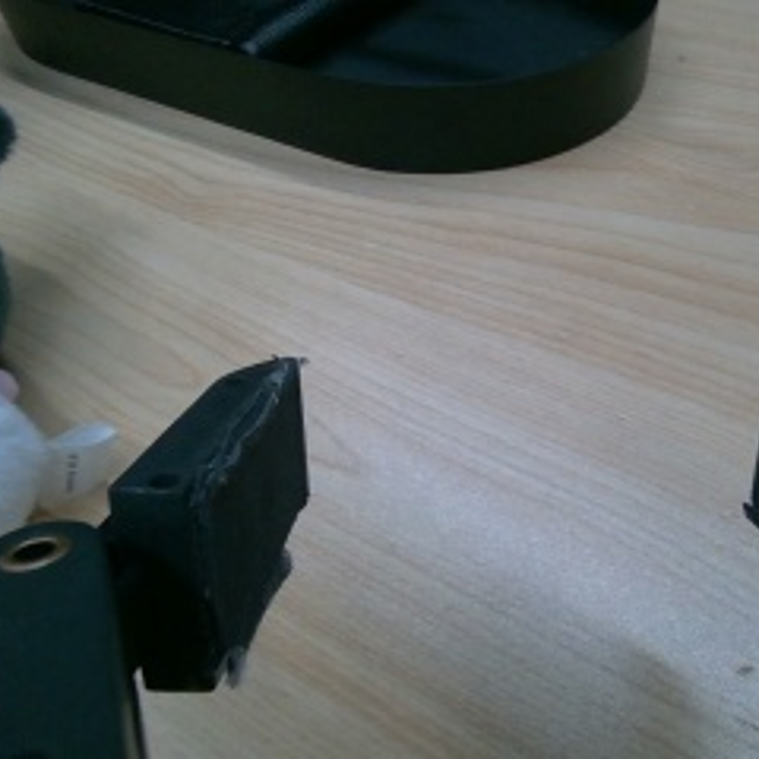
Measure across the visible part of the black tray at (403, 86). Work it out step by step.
Real size ≈ 19.6 cm
Edge pixels: (115, 86), (640, 86)
Apparent size = 640 − 115 = 525 px
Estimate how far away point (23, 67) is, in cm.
28.0
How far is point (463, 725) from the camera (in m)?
0.117
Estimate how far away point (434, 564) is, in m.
0.136
